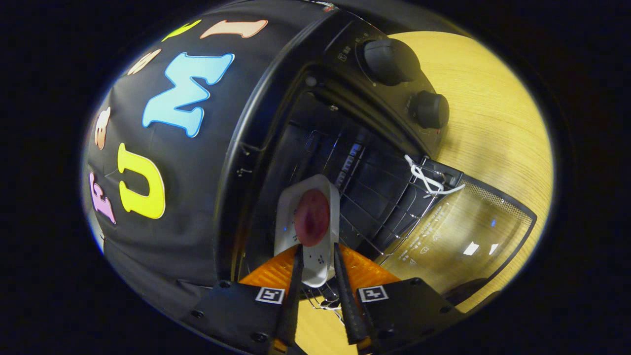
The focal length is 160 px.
please estimate depth for the black toaster oven at (269, 114)
Measure in centimetres. Return JSON. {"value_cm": 5.9}
How much more depth does the small white plate at (287, 217) have than point (286, 86), in centimetres? Return JSON. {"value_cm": 15.5}
Please identify which of point (241, 95) and point (352, 84) is nearest the camera. Return JSON. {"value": "point (352, 84)"}
What is the distance between point (286, 86) and the black toaster oven at (269, 114), measured point to point, in centimetres? Return JSON. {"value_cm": 1.6}
What distance is point (196, 219) from the camera at, in centimetres? Return JSON. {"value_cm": 44.5}
What's the camera's distance to point (205, 160), in centimetres? Return JSON. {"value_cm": 42.0}
What's the depth to point (397, 257), in centimetres? Return JSON. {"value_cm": 15.2}
